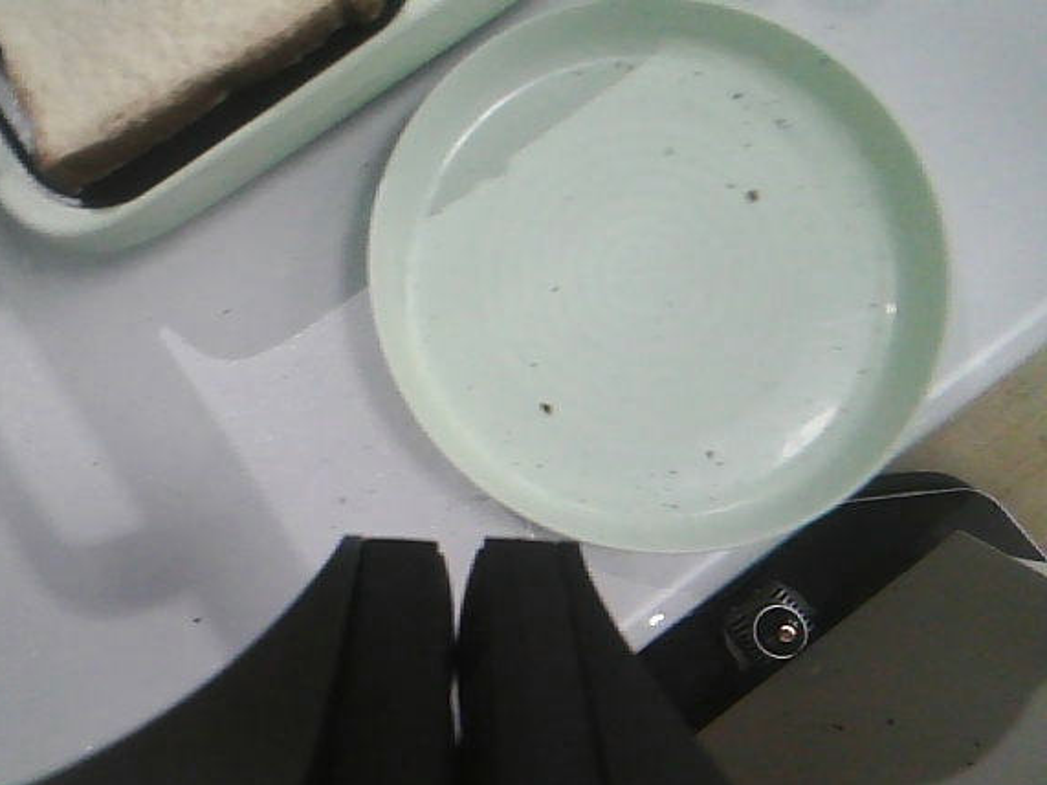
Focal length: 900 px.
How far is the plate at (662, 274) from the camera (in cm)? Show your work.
Actual size ≈ 18.5 cm
Edges: (371, 276), (947, 276)
Size in pixels = 947 − 371 = 576 px
Distance = focal length × actual size / size in pixels = 900 × 18.5 / 576 = 28.9 cm
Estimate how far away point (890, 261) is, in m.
0.301
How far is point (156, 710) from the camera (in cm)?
30.2
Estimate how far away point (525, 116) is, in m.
0.316
